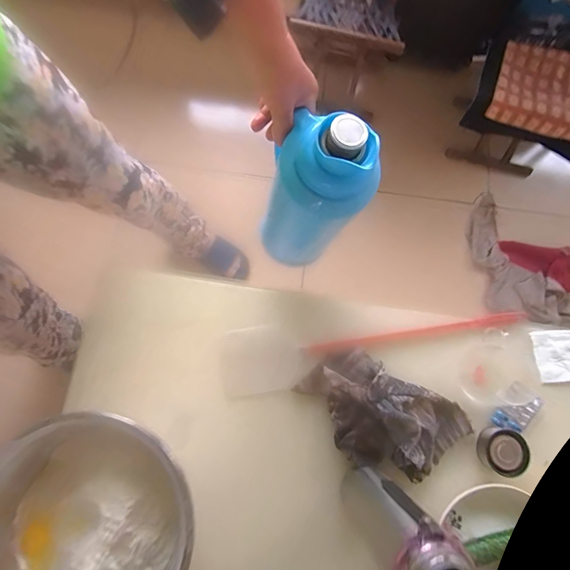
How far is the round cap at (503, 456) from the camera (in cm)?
54.4
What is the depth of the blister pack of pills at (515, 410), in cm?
57.3
